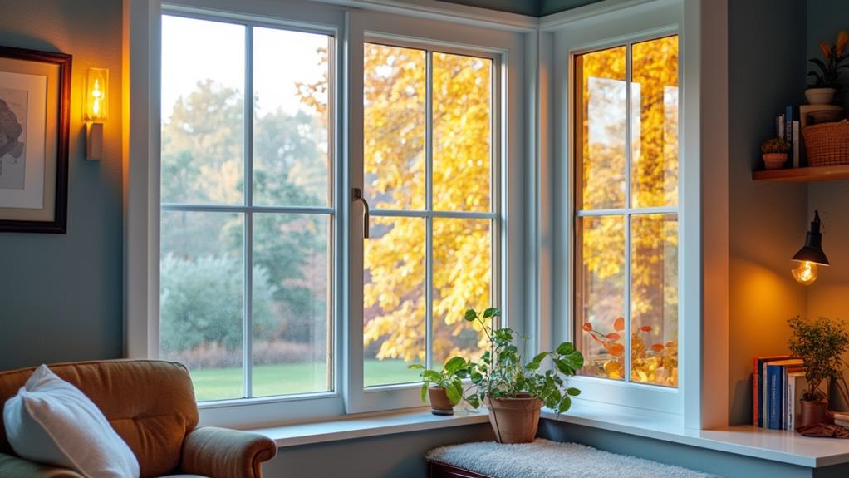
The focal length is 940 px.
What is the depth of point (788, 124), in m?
3.648
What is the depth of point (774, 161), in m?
3.604
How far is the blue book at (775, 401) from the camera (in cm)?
353.5
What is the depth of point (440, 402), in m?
3.908
